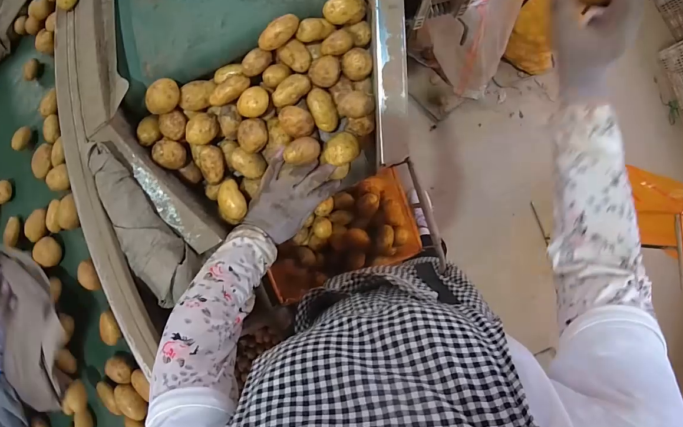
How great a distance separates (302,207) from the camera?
21.45 inches

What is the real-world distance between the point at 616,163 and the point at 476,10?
618 mm

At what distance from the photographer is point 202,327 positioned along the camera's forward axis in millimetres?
364

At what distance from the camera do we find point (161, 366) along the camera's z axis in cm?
31.1

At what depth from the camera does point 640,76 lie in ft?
4.097

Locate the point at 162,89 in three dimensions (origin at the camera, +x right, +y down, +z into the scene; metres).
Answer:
(-0.258, -0.174, 0.446)

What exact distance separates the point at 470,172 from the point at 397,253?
2.404ft

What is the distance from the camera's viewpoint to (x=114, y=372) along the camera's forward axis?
1.377 ft

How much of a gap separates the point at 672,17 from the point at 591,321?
221.5cm

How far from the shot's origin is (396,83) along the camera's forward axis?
46.4 centimetres

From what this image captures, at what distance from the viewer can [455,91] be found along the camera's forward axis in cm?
131.7

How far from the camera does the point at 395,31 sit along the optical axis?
0.441 metres

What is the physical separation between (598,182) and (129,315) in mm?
572

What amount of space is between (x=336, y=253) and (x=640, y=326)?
668 millimetres

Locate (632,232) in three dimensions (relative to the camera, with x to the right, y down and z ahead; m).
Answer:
(0.293, 0.016, 0.281)

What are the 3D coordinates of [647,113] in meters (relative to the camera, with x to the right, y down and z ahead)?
(1.525, -0.547, 1.299)

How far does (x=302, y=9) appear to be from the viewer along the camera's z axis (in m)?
0.469
